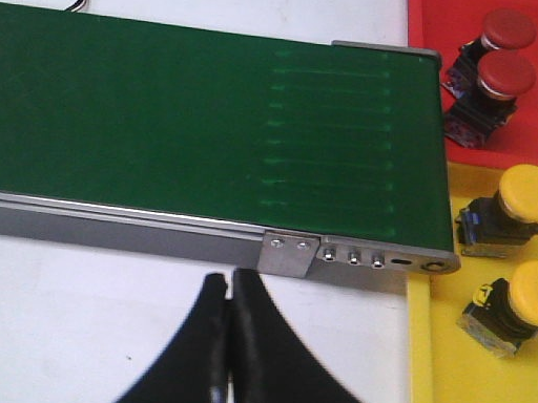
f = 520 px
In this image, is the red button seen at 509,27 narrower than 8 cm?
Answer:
yes
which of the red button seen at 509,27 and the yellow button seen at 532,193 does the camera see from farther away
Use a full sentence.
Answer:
In terms of distance to the camera, between the red button seen at 509,27 and the yellow button seen at 532,193 the larger belongs to the red button.
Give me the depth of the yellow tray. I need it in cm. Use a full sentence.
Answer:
The camera sees the yellow tray at a depth of 32.6 cm.
